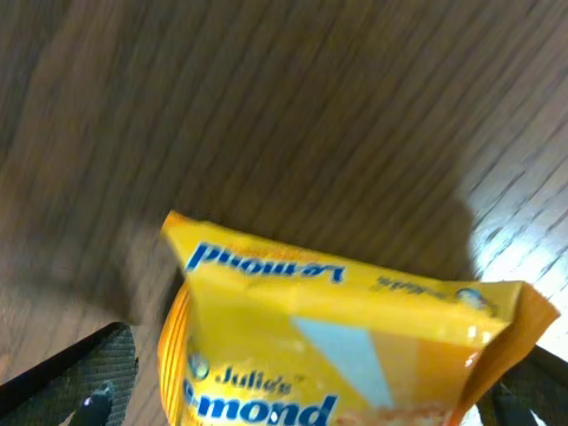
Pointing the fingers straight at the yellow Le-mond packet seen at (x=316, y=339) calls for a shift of 0.2 inches to the right and 0.8 inches up.
